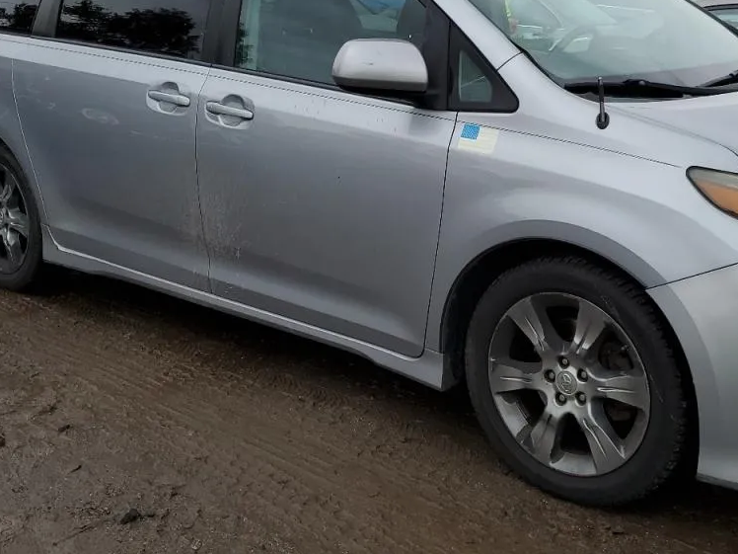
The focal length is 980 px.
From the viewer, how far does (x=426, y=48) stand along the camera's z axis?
314cm

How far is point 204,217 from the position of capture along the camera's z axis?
12.5ft

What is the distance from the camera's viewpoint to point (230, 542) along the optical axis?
9.66 feet

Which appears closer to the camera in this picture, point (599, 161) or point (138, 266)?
point (599, 161)

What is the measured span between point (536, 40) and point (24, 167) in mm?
2599

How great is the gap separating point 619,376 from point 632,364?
5cm

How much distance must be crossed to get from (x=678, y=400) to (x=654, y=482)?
28 centimetres

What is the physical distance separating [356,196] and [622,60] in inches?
39.3

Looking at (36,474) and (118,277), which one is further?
(118,277)

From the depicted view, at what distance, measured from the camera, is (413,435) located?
3563mm

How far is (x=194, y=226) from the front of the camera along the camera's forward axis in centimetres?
388

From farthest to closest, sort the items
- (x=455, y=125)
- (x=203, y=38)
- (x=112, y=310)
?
(x=112, y=310), (x=203, y=38), (x=455, y=125)

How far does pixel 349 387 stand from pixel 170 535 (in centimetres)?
114

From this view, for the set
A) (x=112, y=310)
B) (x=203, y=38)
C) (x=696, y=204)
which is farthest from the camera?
(x=112, y=310)

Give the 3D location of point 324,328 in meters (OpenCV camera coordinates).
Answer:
(-0.16, 0.18, 3.58)

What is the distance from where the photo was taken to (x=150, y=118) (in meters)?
3.92

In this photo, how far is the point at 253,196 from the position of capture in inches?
142

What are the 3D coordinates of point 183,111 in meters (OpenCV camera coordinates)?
(-0.70, -0.63, 3.80)

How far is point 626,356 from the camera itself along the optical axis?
2.84 meters

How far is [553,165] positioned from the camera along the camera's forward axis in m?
2.83

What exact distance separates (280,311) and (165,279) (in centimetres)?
69

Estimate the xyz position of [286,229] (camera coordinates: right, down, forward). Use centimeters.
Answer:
(-29, -17, 353)

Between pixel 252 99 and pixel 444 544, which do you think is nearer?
pixel 444 544
